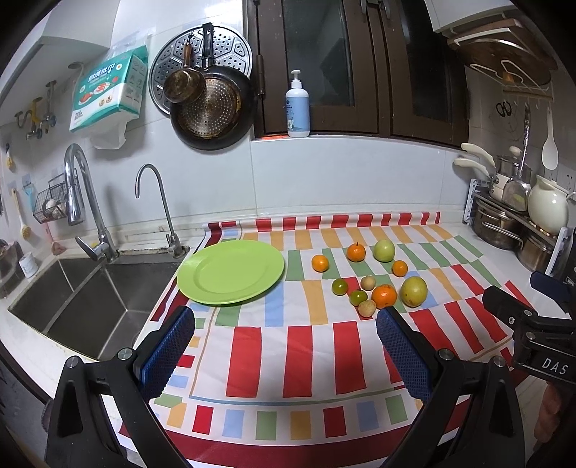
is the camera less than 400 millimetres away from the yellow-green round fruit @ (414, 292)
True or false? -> True.
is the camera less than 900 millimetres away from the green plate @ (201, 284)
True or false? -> True.
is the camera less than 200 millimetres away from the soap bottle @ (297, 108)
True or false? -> False.
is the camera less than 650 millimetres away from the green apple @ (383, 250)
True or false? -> True.
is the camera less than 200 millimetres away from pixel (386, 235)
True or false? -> False.
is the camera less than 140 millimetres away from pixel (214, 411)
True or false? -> False.
